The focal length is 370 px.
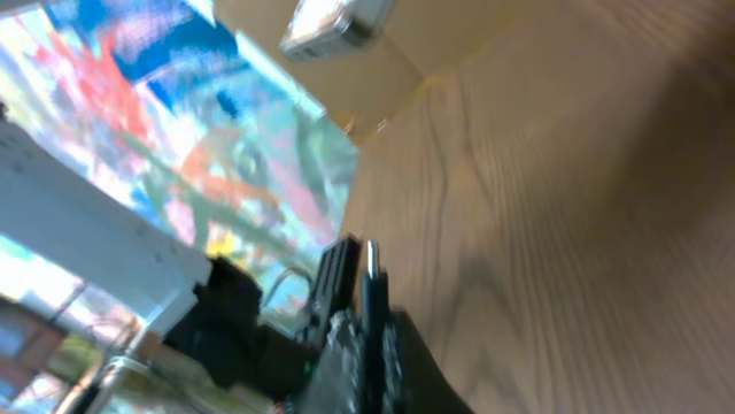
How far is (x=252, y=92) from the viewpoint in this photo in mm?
784

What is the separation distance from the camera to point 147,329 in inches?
11.04

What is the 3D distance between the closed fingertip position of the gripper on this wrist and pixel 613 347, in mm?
189

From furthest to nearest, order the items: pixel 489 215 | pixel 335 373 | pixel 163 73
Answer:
pixel 163 73 > pixel 489 215 > pixel 335 373

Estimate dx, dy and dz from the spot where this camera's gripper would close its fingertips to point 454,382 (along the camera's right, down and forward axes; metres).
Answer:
(0.067, 0.096, 0.179)

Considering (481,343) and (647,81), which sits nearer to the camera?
(481,343)

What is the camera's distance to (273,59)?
0.718 metres

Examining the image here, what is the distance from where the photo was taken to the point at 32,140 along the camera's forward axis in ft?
0.861

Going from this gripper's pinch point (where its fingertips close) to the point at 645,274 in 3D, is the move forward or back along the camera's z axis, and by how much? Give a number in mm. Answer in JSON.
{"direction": "forward", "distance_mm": 127}

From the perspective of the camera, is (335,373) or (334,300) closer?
(335,373)

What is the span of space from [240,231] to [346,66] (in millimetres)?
552

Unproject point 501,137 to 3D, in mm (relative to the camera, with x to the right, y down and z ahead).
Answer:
(158, -78, 428)

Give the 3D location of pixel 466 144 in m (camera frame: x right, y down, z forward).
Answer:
(0.131, -0.078, 0.477)

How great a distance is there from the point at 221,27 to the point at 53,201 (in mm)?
578

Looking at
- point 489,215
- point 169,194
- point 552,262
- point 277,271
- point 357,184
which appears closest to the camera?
point 552,262

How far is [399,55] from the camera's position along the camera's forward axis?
687 millimetres

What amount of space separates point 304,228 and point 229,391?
0.689 m

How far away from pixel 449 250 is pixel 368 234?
17.6 centimetres

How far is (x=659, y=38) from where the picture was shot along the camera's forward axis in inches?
13.28

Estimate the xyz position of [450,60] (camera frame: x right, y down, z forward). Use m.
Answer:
(0.159, -0.266, 0.684)

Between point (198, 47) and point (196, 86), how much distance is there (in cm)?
8.3

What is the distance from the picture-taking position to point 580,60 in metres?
0.409

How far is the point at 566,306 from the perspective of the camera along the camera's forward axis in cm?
24.5

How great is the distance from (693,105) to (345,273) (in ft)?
1.216

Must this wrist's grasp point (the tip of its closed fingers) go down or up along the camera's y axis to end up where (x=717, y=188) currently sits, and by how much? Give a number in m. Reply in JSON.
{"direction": "up", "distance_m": 0.045}

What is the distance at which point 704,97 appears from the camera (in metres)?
0.267

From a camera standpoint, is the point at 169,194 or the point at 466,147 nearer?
the point at 466,147
